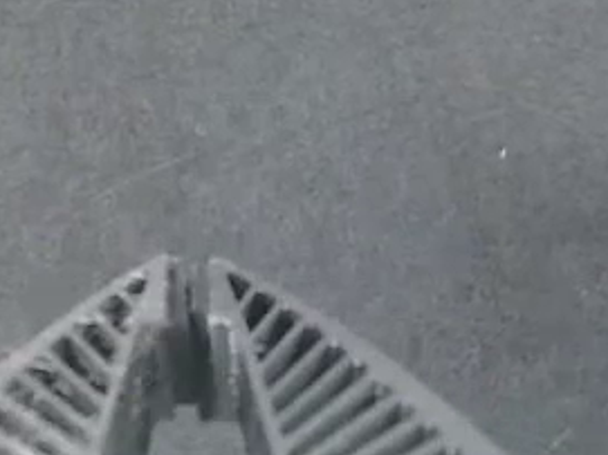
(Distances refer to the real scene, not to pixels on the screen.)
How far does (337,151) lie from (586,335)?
0.190ft

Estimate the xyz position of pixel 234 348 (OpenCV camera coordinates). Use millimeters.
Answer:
(-8, 14, 120)

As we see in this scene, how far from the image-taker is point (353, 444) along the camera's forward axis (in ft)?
0.333

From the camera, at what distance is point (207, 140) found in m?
0.206

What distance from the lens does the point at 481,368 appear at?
188 mm

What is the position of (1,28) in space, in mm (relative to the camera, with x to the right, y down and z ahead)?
(-66, -43, 218)

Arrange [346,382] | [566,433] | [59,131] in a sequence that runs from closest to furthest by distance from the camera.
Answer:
[346,382]
[566,433]
[59,131]

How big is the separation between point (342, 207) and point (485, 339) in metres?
0.037

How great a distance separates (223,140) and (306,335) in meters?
0.095

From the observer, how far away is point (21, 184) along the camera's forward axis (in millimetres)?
206

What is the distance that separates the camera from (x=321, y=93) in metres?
0.207

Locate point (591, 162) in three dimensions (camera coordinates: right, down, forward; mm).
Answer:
(55, -13, 198)

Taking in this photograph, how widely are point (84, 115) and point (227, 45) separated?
3.3 centimetres

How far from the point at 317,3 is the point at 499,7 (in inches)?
1.49

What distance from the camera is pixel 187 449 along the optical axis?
18.7 centimetres

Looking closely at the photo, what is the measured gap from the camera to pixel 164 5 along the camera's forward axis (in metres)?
0.216

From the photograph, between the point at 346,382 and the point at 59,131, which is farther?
the point at 59,131

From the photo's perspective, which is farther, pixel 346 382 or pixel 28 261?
pixel 28 261

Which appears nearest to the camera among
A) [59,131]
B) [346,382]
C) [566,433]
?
[346,382]

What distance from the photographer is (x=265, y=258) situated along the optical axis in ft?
0.647

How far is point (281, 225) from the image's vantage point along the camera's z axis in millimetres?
199

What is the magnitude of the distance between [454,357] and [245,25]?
0.081 metres

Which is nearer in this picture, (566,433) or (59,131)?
(566,433)
